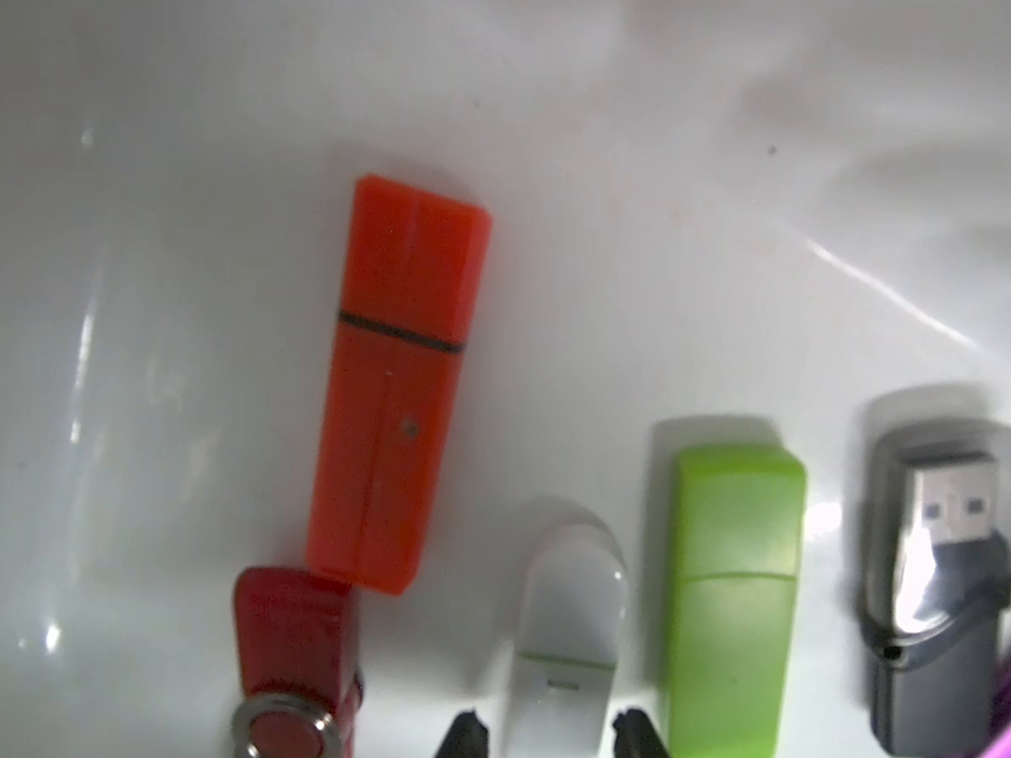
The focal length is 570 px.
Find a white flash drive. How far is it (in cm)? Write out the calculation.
Position in the image: (577, 569)
Opposite edges: (513, 669), (611, 683)
Apparent span = sqrt((611 - 513)**2 + (683 - 669)**2) = 99 px
Actual span ~ 1.6 cm
Depth = focal length * actual span / apparent span = 570 * 1.6 / 99 = 9.2 cm
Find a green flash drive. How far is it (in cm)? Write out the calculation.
Position in the image: (741, 484)
Opposite edges: (668, 613), (792, 621)
Apparent span = sqrt((792 - 668)**2 + (621 - 613)**2) = 124 px
Actual span ~ 1.9 cm
Depth = focal length * actual span / apparent span = 570 * 1.9 / 124 = 8.7 cm
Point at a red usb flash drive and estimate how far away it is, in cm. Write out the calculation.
Position in the image: (417, 238)
Opposite edges: (344, 581), (426, 192)
Apparent span = sqrt((426 - 344)**2 + (581 - 192)**2) = 398 px
Actual span ~ 5.5 cm
Depth = focal length * actual span / apparent span = 570 * 5.5 / 398 = 7.9 cm
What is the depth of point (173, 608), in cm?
10.4
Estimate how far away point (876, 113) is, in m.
0.071
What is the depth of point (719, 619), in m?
0.089
